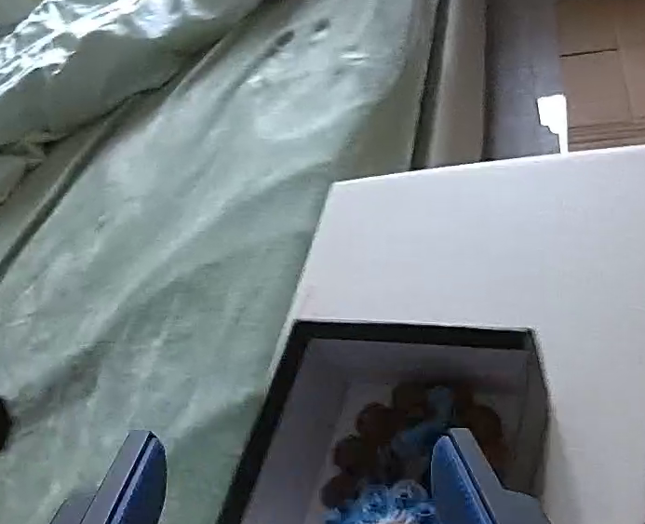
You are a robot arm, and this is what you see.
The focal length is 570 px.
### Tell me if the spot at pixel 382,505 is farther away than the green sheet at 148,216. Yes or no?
no

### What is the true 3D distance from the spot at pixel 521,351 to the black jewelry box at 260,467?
about 11.1 cm

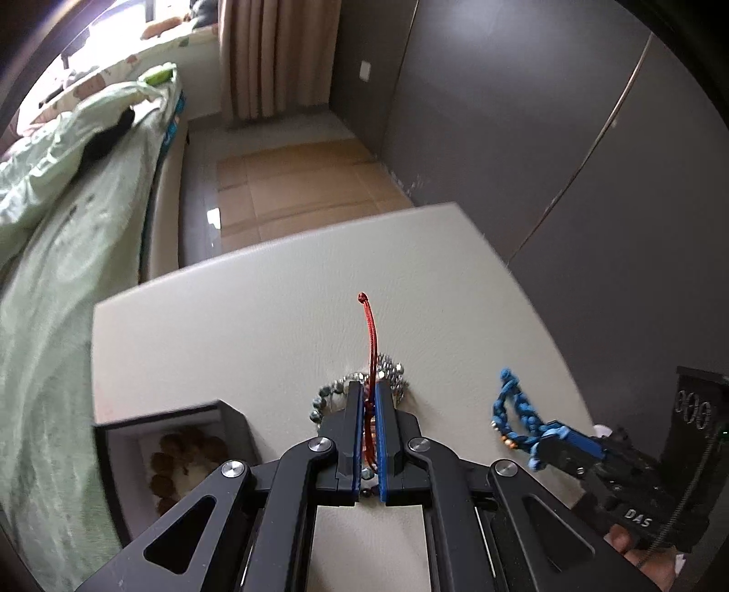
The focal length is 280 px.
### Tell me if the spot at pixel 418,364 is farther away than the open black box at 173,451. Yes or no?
yes

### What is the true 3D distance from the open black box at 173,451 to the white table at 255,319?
about 12.4 cm

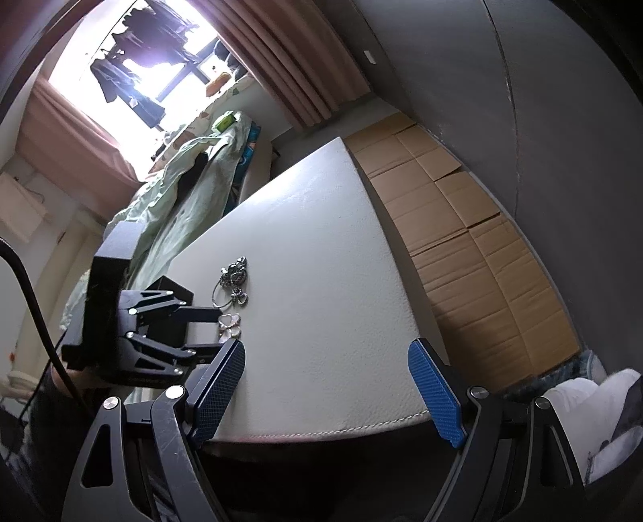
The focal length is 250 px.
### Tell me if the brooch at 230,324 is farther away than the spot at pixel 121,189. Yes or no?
no

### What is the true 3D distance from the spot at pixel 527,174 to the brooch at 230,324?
about 62.0 cm

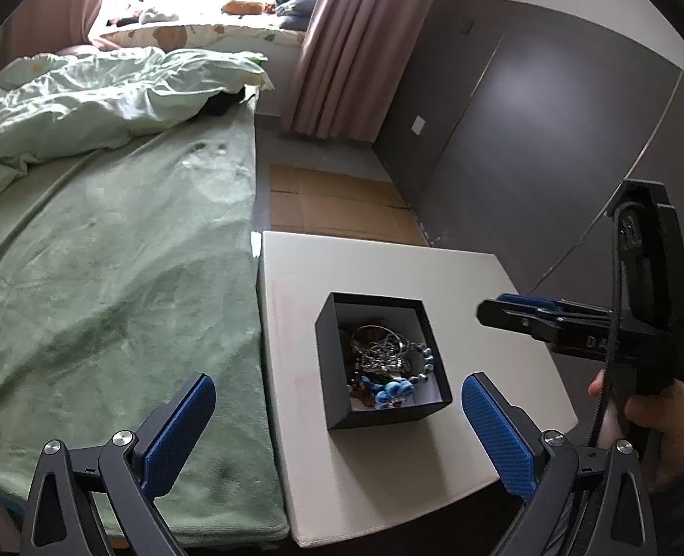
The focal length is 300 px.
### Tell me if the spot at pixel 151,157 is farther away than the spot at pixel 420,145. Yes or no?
no

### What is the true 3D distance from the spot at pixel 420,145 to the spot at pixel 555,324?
about 141.7 cm

